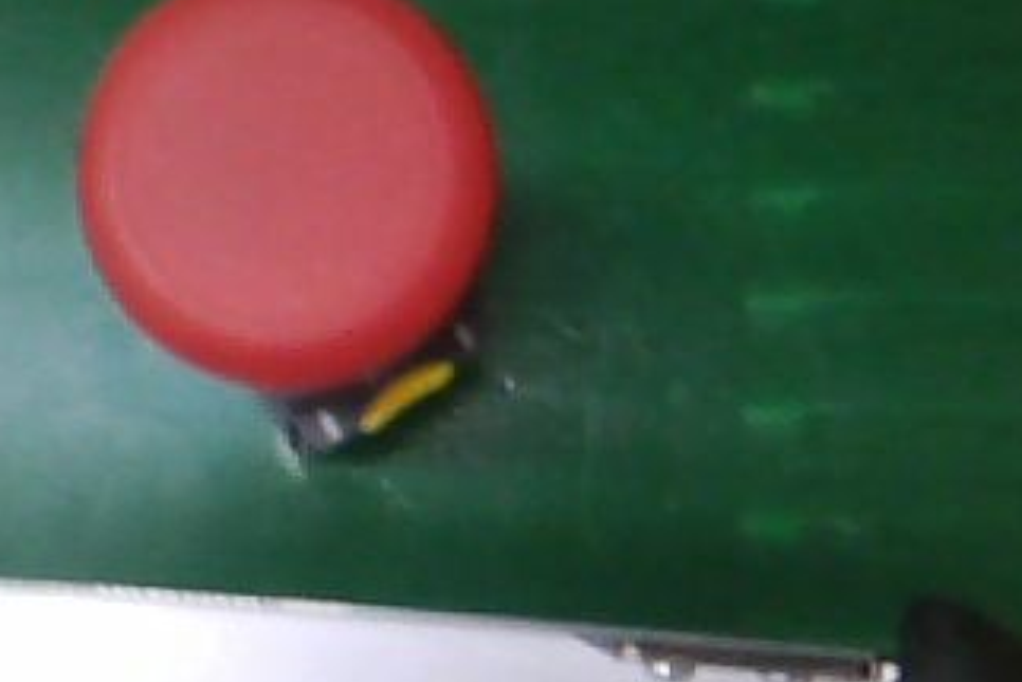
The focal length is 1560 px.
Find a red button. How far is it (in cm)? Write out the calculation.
Pixel: (290, 147)
Opposite edges: (89, 108), (487, 241)
Size in pixels = sqrt((487 - 89)^2 + (241 - 108)^2) = 420 px
Actual size ≈ 3.5 cm
Depth = focal length * actual size / size in pixels = 1560 * 3.5 / 420 = 13.0 cm
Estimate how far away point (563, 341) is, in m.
0.212
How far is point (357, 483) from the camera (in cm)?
21.0
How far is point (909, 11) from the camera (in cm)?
21.9
